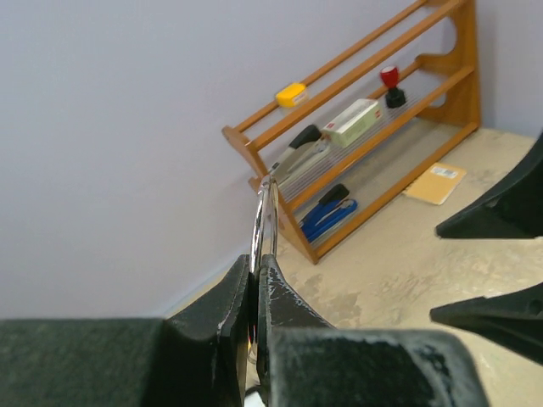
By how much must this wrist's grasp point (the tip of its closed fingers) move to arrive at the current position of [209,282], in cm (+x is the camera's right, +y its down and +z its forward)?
(-15.4, 16.1, 65.3)

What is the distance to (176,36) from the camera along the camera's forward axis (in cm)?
56.9

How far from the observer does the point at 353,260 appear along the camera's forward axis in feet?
2.081

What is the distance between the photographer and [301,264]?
68.2 centimetres

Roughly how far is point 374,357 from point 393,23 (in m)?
0.717

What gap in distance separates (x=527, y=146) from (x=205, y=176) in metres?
0.654

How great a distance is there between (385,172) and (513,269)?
343 mm

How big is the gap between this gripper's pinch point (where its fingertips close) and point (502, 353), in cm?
44.6

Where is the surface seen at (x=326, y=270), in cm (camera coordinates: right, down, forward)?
(9.8, 12.6, 64.4)

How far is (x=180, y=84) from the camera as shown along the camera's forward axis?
60.2 cm

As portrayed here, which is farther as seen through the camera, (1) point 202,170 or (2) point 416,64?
(2) point 416,64

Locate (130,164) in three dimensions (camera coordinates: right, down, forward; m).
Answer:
(-0.274, -0.080, 0.619)

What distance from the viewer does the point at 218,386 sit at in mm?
55

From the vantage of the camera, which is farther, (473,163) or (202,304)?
(473,163)

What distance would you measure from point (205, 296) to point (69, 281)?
69.0cm

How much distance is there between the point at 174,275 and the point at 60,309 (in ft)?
0.752

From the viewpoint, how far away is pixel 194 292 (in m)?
0.795

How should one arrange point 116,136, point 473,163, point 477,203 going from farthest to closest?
point 473,163
point 116,136
point 477,203

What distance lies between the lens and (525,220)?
23.2 cm

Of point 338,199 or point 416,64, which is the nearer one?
point 338,199

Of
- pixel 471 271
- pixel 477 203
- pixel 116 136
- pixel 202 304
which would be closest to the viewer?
pixel 202 304

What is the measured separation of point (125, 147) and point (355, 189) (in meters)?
0.495

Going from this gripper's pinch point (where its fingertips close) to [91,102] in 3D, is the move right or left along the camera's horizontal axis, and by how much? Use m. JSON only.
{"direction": "left", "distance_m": 0.303}

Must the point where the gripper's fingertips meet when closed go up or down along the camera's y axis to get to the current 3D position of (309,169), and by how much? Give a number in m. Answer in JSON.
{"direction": "up", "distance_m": 0.097}

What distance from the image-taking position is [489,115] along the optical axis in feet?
2.507

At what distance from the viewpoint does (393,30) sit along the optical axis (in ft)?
2.073

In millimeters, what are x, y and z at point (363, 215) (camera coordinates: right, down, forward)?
(182, 19, 685)
